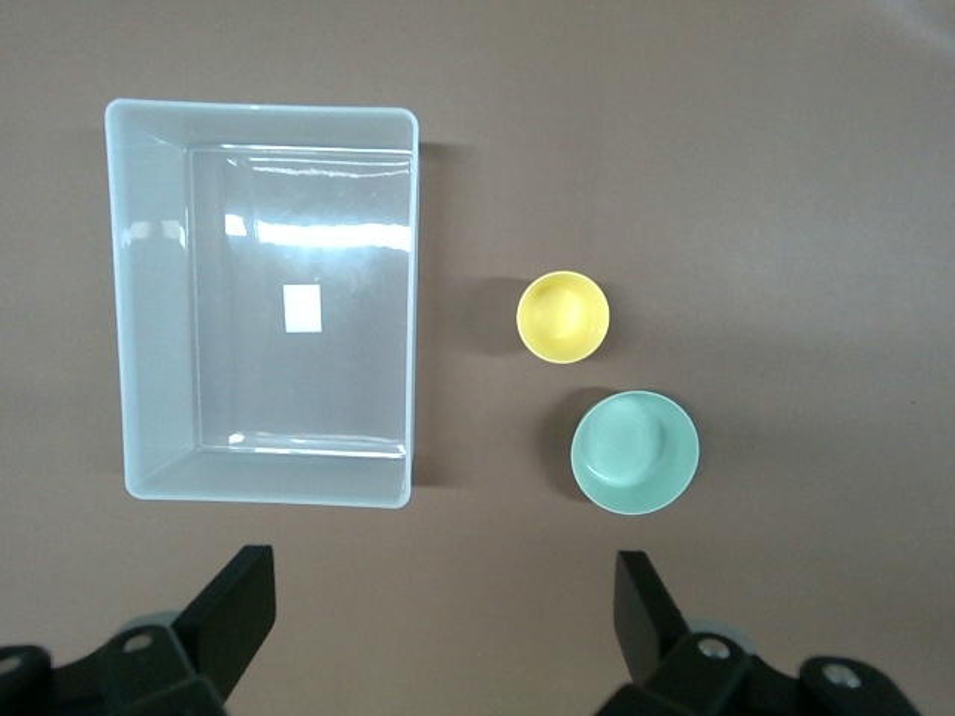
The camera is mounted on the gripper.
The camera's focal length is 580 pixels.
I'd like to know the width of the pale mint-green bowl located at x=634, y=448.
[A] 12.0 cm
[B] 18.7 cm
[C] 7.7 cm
A
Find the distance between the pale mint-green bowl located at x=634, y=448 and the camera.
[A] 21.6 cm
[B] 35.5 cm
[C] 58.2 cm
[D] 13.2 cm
C
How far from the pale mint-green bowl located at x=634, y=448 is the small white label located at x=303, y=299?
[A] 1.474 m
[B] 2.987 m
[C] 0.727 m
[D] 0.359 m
D
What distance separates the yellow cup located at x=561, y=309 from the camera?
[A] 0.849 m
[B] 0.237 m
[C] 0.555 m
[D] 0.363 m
C
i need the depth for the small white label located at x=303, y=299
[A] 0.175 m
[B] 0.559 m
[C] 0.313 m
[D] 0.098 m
B
